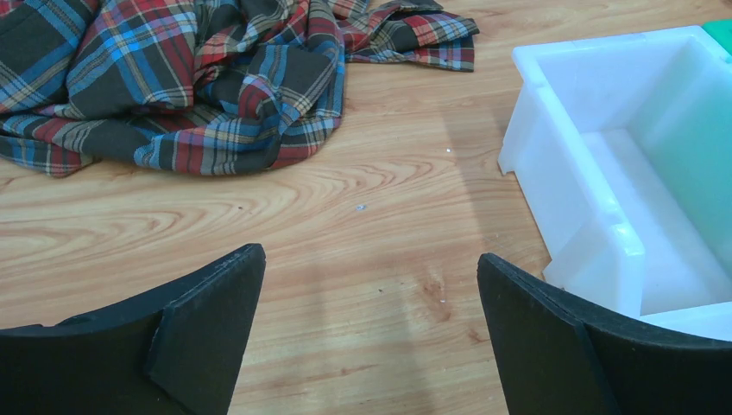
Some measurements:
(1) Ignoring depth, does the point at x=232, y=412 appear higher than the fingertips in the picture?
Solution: nope
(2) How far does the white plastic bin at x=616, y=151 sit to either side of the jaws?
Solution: right by 17.9cm
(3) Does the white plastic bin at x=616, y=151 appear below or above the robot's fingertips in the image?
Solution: above
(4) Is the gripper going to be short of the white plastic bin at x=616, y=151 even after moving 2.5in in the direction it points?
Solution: yep
